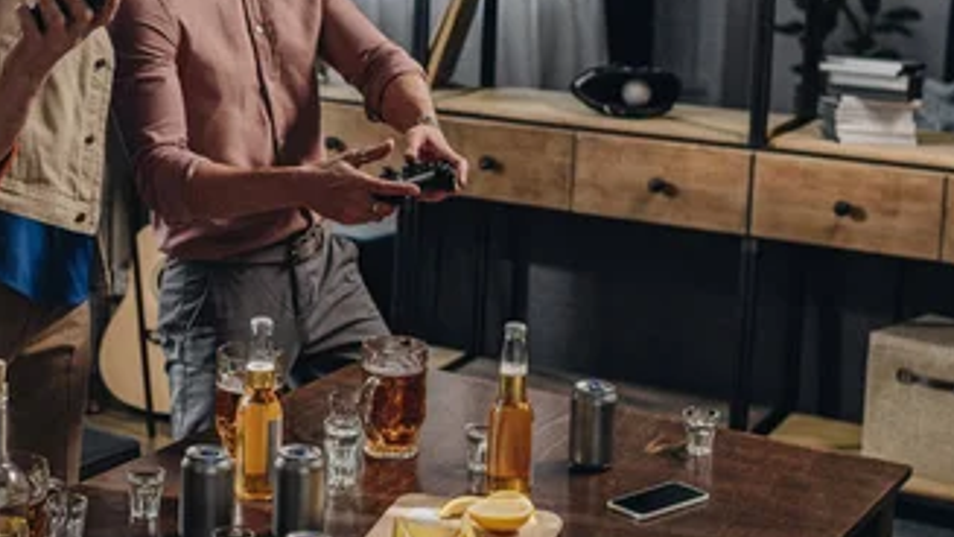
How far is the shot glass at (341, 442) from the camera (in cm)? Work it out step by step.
Edge pixels: (341, 392), (341, 493)
Real size ≈ 11.6 cm
Size in pixels = 493 - 392 = 101 px
Focal length ≈ 1900 px
Depth = focal length * real size / size in pixels = 1900 * 11.6 / 101 = 218.2 cm
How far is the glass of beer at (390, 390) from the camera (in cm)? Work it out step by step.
Edge pixels: (395, 336), (395, 460)
Real size ≈ 14.8 cm
Size in pixels = 460 - 336 = 124 px
Depth = focal length * real size / size in pixels = 1900 * 14.8 / 124 = 226.8 cm
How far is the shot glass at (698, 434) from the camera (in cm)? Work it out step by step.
Edge pixels: (700, 405), (700, 457)
Real size ≈ 6.4 cm
Size in pixels = 457 - 405 = 52 px
Depth = focal length * real size / size in pixels = 1900 * 6.4 / 52 = 233.8 cm
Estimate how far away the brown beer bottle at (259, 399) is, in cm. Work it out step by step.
Edge pixels: (264, 316), (257, 505)
Real size ≈ 21.1 cm
Size in pixels = sqrt((264 - 257)^2 + (505 - 316)^2) = 189 px
Depth = focal length * real size / size in pixels = 1900 * 21.1 / 189 = 212.1 cm
